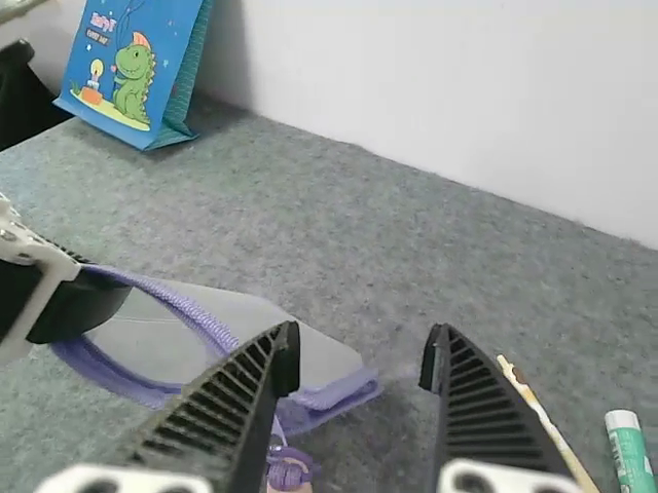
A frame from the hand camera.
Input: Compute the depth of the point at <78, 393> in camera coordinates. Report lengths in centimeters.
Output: It's roughly 34.6 cm from the lens.
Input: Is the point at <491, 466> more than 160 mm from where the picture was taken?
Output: No
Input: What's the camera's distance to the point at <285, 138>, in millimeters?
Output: Looks like 607 mm.
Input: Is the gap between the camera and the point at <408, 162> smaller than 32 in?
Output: Yes
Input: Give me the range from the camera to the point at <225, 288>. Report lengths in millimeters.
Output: Approximately 420 mm.
